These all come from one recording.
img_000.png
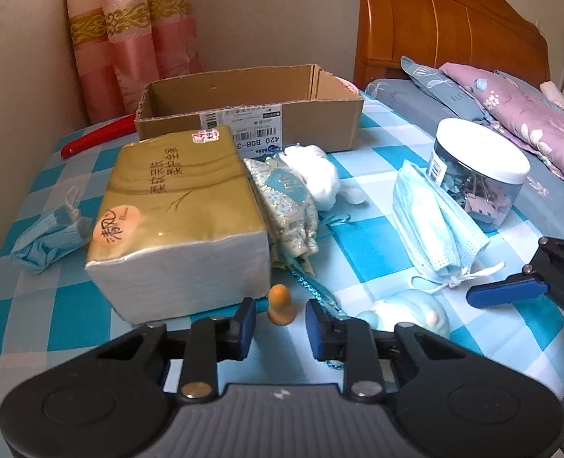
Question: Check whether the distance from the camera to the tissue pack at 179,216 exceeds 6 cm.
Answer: Yep

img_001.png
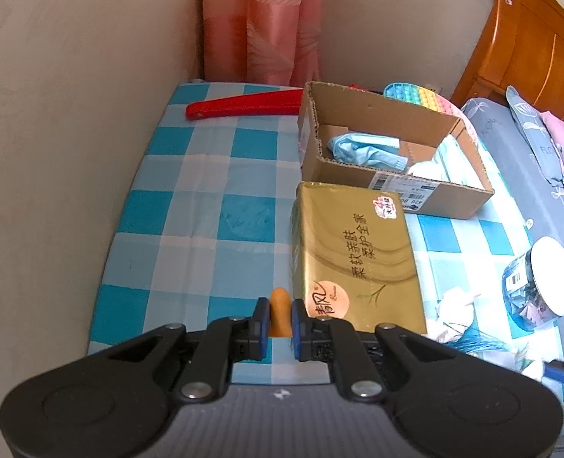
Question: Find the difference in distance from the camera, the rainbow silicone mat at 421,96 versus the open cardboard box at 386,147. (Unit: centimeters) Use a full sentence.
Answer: The depth of the rainbow silicone mat at 421,96 exceeds that of the open cardboard box at 386,147 by 17.7 cm.

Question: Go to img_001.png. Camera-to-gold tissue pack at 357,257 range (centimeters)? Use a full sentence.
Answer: The gold tissue pack at 357,257 appears at a camera distance of 20.8 cm.

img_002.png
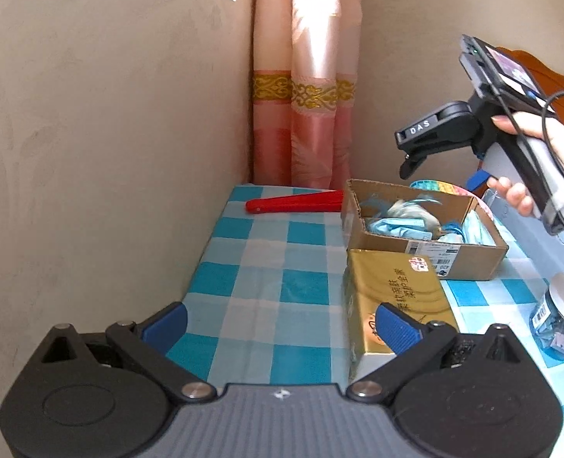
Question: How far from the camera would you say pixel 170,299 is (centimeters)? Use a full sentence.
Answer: The camera is separated from pixel 170,299 by 28.2 cm.

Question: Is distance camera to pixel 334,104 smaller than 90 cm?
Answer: Yep

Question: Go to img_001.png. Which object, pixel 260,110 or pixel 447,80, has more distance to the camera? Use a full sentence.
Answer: Between pixel 260,110 and pixel 447,80, the one lying at greater depth is pixel 447,80.

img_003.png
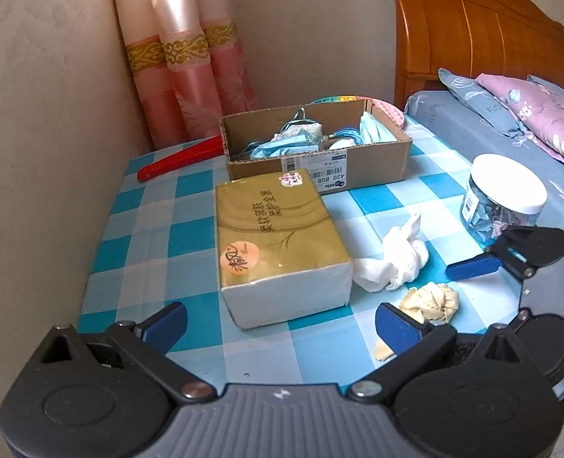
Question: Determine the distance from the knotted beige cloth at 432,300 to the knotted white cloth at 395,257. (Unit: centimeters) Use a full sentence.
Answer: Going straight from the knotted beige cloth at 432,300 to the knotted white cloth at 395,257 covers 5.1 cm.

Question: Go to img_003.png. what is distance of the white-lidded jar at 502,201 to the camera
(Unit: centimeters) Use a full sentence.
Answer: The white-lidded jar at 502,201 has a depth from the camera of 22.5 cm.

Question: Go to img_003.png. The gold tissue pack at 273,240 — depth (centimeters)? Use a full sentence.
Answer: The camera sees the gold tissue pack at 273,240 at a depth of 21.8 cm.

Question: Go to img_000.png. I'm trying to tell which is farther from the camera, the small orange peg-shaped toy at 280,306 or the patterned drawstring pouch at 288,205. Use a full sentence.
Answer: As for the small orange peg-shaped toy at 280,306 and the patterned drawstring pouch at 288,205, the farther away is the patterned drawstring pouch.

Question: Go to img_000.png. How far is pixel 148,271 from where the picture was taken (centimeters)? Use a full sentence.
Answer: Pixel 148,271 lies at roughly 13.2 cm from the camera.

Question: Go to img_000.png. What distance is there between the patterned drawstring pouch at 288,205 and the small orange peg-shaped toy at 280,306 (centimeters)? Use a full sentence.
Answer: The direct distance between the patterned drawstring pouch at 288,205 and the small orange peg-shaped toy at 280,306 works out to 6.3 cm.

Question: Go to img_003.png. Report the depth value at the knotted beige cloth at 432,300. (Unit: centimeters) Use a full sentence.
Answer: The camera is separated from the knotted beige cloth at 432,300 by 19.8 cm.

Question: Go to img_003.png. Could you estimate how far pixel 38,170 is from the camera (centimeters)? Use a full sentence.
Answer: In camera coordinates, pixel 38,170 has a depth of 21.9 cm.

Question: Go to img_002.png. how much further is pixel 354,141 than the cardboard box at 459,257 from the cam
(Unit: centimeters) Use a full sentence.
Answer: The depth of pixel 354,141 exceeds that of the cardboard box at 459,257 by 83.8 cm.

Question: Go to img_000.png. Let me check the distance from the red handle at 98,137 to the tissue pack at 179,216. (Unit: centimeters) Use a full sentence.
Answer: The 3D distance between the red handle at 98,137 and the tissue pack at 179,216 comes to 31.9 cm.

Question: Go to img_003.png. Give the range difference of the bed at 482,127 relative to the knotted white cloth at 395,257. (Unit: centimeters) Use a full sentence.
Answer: The difference in camera distance, the bed at 482,127 minus the knotted white cloth at 395,257, is 52.2 cm.

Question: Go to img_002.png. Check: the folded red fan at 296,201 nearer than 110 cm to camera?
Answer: Yep

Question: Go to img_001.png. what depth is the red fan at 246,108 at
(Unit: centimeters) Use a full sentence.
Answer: The red fan at 246,108 has a depth from the camera of 37.7 cm.

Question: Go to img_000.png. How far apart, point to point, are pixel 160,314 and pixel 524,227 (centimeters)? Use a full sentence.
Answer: Pixel 160,314 and pixel 524,227 are 34.8 cm apart.

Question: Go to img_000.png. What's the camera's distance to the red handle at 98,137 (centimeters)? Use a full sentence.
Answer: Seen from the camera, the red handle at 98,137 lies at a depth of 34.2 cm.

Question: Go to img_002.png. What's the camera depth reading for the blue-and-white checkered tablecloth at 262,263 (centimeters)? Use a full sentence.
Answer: Looking through the camera, the blue-and-white checkered tablecloth at 262,263 is about 37.4 cm away.

